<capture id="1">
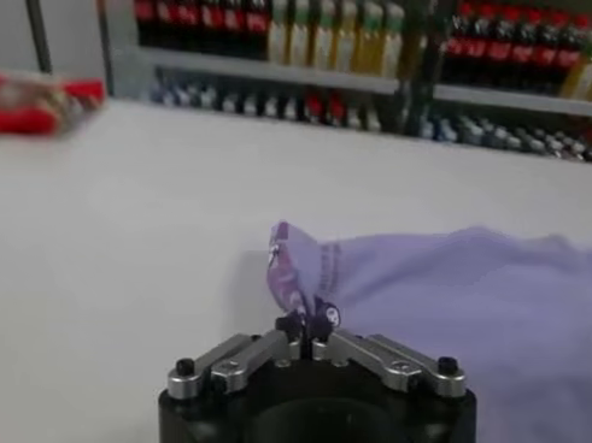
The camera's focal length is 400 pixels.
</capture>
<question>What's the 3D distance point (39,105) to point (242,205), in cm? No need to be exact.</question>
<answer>30 cm</answer>
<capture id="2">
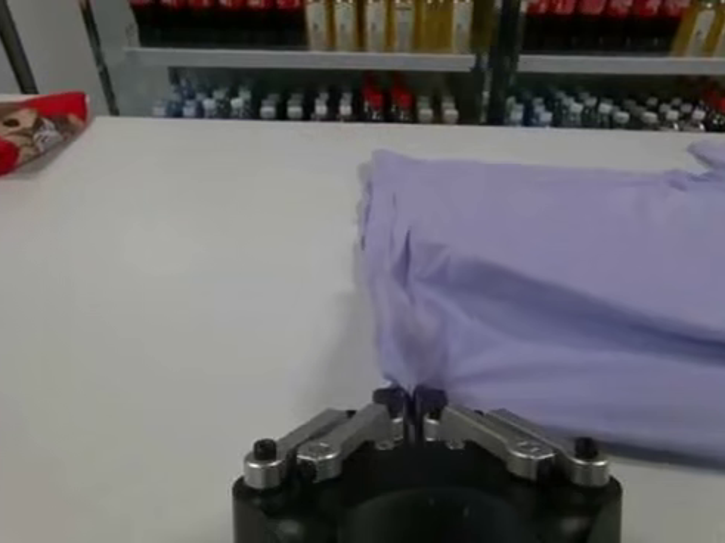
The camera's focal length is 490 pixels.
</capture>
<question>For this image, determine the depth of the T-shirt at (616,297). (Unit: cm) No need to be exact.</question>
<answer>30 cm</answer>
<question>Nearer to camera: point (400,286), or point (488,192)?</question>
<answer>Point (400,286)</answer>
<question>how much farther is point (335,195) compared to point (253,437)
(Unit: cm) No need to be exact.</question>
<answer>20 cm</answer>
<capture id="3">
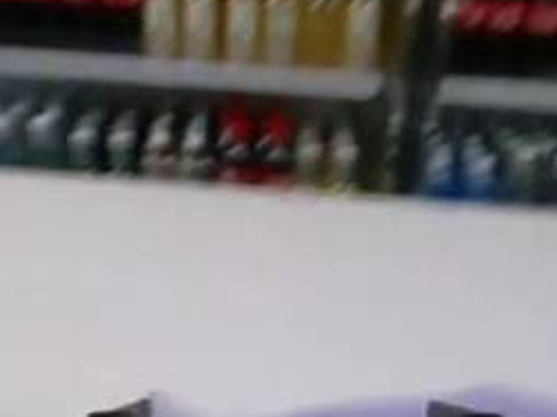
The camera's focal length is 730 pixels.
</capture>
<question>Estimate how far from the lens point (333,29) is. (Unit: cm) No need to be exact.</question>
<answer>134 cm</answer>
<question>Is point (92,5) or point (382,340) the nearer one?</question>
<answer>Point (382,340)</answer>
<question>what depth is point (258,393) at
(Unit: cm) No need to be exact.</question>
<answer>36 cm</answer>
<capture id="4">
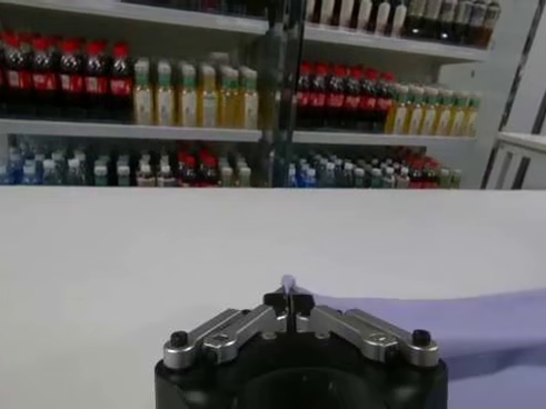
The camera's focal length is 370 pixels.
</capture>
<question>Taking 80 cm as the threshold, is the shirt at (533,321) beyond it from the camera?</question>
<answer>No</answer>
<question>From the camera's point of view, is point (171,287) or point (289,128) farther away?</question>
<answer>Point (289,128)</answer>
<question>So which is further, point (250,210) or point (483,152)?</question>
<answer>Point (483,152)</answer>
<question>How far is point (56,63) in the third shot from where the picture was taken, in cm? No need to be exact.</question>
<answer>130 cm</answer>
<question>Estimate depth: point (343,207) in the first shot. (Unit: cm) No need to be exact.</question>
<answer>41 cm</answer>
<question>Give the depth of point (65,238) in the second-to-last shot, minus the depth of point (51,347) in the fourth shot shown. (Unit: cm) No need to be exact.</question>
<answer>26 cm</answer>
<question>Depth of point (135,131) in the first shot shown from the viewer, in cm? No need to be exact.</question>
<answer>51 cm</answer>
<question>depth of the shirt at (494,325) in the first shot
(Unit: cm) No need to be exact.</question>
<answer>28 cm</answer>
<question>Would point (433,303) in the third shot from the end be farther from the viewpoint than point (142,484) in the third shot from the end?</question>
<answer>Yes</answer>
